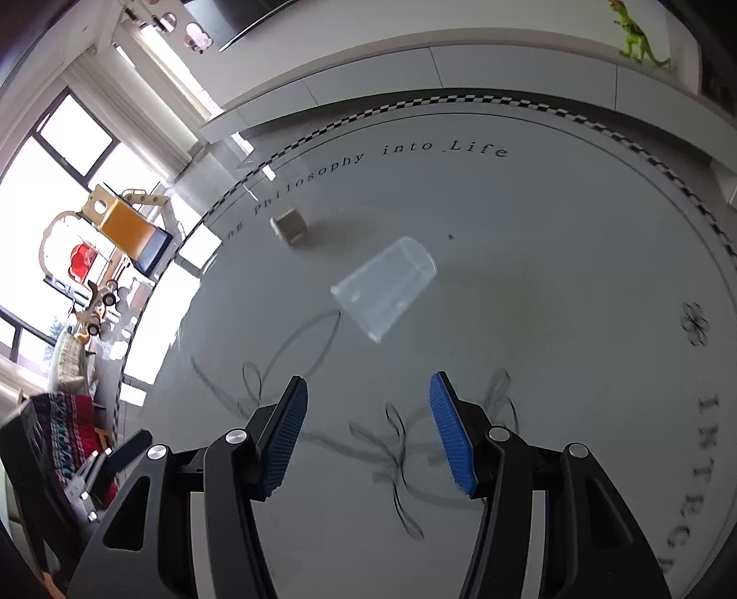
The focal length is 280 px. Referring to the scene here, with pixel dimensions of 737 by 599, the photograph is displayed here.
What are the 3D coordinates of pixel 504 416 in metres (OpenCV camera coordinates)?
(0.072, 0.056, 0.132)

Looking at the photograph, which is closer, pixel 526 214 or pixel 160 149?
pixel 526 214

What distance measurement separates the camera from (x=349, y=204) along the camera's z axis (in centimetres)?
25.3

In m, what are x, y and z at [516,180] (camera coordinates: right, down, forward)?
(0.121, -0.108, 0.193)

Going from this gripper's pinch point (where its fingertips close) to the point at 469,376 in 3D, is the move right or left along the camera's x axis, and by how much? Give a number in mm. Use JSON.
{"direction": "right", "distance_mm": 55}

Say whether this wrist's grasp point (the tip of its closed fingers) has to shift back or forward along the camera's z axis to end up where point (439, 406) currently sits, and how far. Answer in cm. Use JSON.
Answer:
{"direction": "back", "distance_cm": 2.8}

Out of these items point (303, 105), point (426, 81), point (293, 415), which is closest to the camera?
point (293, 415)

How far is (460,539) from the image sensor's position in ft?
0.36

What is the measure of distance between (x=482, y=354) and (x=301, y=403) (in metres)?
0.10

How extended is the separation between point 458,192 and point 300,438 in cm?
22.0

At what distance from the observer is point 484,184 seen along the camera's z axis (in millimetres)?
204

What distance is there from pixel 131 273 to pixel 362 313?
2.64 m

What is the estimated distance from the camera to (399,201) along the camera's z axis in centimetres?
23.0

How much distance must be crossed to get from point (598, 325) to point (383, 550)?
182 mm

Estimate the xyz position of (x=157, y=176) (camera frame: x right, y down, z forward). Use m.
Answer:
(-2.446, -1.554, 2.313)

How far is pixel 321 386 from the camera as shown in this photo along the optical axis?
182mm

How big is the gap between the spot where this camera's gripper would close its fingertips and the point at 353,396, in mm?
46

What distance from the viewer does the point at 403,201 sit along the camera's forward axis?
0.746 feet

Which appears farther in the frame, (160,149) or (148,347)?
(160,149)

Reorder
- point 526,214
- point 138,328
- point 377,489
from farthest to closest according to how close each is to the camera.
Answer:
point 138,328, point 526,214, point 377,489

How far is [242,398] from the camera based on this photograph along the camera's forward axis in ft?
0.67

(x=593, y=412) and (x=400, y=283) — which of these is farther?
(x=400, y=283)

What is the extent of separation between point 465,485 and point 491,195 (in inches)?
8.04

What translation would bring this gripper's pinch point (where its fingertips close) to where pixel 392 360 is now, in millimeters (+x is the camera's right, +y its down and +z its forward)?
(13, -6, 42)

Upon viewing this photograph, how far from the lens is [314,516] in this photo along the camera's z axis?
0.14 m

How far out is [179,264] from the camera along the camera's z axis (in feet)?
1.17

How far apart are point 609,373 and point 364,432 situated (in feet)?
0.49
